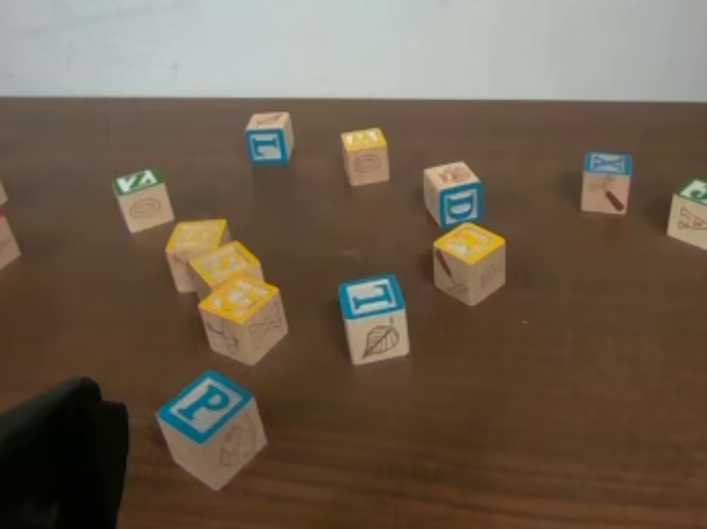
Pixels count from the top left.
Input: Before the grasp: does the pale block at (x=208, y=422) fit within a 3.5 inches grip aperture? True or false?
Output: true
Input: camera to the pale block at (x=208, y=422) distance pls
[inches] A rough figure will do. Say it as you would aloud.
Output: eleven inches
